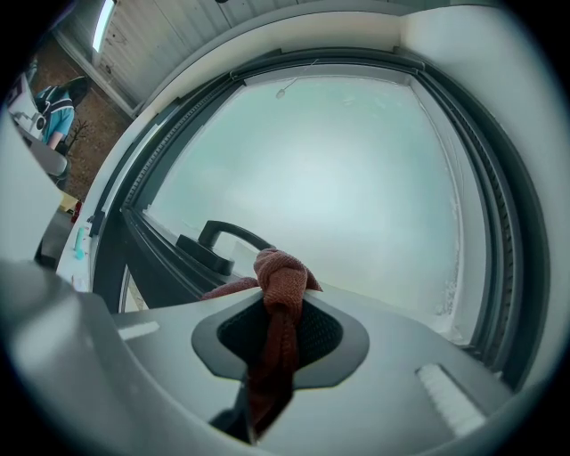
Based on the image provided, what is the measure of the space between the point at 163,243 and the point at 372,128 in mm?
443

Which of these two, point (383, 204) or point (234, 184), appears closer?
point (383, 204)

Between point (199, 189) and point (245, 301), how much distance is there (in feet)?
0.973

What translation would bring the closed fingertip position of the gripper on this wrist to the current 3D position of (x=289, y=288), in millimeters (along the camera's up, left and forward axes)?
(11, -10, -23)

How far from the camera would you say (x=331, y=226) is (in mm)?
177

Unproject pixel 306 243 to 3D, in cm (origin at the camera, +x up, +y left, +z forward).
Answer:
(-2.6, -2.9, 17.8)

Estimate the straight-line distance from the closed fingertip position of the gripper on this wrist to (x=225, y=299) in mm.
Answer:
44

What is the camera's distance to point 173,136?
343 millimetres

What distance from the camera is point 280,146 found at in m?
0.255

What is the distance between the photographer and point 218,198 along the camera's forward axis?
249mm

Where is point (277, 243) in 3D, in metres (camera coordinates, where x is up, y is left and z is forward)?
(-0.027, 0.011, 0.188)

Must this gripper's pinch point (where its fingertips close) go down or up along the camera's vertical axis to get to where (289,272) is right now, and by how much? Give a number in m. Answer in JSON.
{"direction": "up", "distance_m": 0.019}

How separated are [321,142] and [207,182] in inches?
10.24

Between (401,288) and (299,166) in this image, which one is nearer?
(401,288)

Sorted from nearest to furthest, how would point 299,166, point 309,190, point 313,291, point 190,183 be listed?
point 313,291 → point 309,190 → point 299,166 → point 190,183

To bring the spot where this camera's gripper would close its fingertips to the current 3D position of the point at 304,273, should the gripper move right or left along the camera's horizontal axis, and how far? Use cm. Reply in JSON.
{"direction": "right", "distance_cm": 2.1}

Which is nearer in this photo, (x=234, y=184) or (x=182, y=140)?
(x=234, y=184)

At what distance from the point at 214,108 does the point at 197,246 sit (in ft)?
2.012

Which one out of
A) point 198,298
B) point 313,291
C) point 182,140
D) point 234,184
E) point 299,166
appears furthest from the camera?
point 182,140

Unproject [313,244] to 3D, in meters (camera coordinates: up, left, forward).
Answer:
(-0.027, -0.037, 0.176)

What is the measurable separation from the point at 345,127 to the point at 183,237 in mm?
370

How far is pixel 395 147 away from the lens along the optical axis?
0.625 feet

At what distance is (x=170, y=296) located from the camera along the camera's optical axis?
0.382 feet

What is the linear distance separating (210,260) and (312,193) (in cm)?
17.2

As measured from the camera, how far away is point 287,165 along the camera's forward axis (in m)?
0.232

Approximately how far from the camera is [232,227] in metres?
0.166

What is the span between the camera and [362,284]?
14.4 cm
